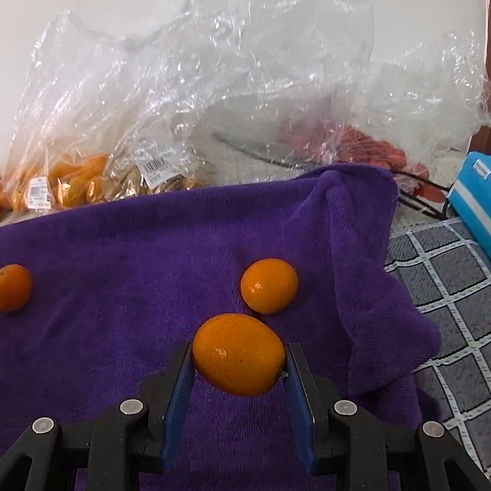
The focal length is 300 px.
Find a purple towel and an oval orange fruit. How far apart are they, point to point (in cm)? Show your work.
Purple towel: at (129, 276), depth ≈ 21.0 cm
Oval orange fruit: at (269, 283), depth ≈ 16.5 cm
Difference across the image ≈ 9.8 cm
Depth difference = 21.0 - 16.5 = 4.5 cm
Straight-line distance = sqrt(difference across the image^2 + depth difference^2) = sqrt(9.8^2 + 4.5^2) = 10.8 cm
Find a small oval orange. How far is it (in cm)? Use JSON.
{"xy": [10, 289], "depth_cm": 18.2}
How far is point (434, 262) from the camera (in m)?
0.186
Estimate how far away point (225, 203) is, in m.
0.221
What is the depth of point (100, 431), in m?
0.062
